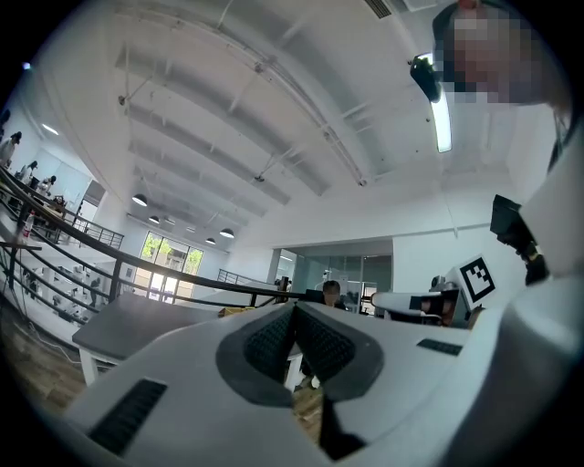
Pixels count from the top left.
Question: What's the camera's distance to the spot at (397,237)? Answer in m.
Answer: I'd estimate 2.026 meters.

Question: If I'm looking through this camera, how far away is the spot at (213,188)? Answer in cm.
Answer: I'd say 441.2 centimeters.

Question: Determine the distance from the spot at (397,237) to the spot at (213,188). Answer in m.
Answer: roughly 5.499 meters

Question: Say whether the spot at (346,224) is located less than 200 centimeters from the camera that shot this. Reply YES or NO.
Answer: NO

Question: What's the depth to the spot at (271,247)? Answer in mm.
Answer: 4750 millimeters from the camera.

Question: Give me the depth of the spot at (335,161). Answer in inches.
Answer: 106.7 inches.

